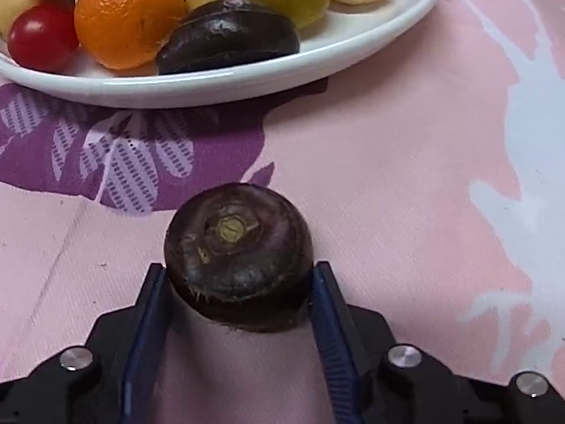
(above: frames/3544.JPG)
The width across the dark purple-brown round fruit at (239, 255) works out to 4.0 cm.
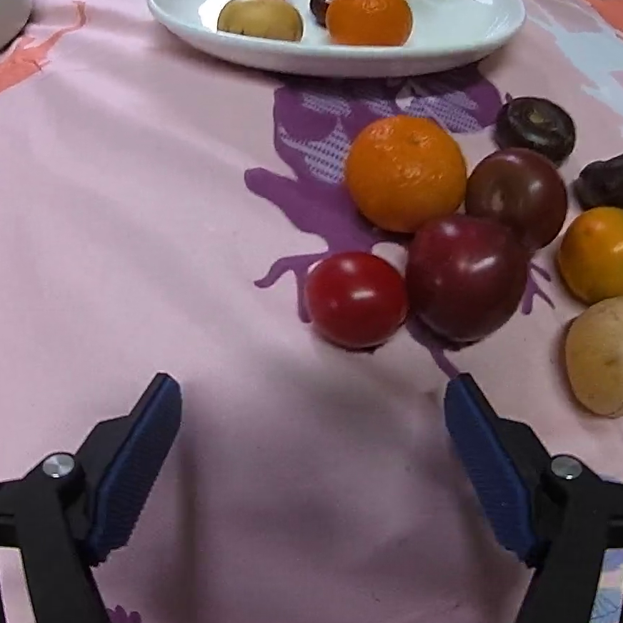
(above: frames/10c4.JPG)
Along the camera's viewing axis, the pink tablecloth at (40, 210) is 16.7 cm out.
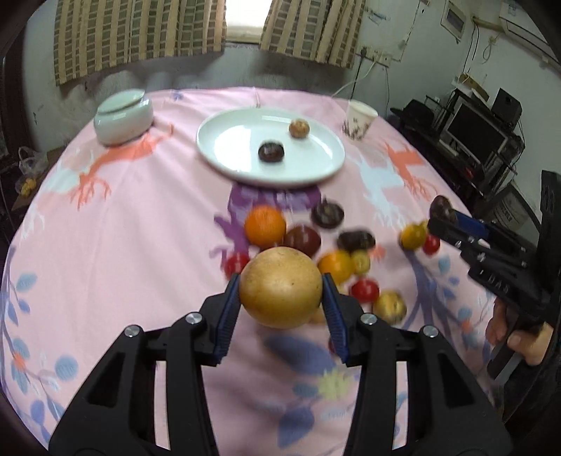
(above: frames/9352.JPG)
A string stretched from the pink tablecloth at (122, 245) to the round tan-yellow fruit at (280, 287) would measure 21.0 cm.
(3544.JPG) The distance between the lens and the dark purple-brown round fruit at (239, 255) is 11.0 cm.
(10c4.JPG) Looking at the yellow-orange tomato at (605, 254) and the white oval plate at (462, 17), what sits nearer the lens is the yellow-orange tomato.
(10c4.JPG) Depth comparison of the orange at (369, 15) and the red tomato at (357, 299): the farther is the orange.
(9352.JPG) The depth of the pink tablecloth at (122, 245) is 20.0 cm.
